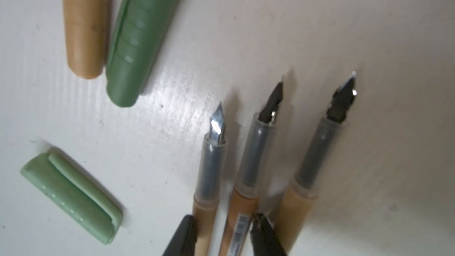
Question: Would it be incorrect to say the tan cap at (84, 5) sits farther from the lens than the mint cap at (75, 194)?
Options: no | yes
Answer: yes

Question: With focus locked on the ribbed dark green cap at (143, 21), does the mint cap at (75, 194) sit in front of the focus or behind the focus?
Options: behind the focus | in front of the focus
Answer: behind the focus

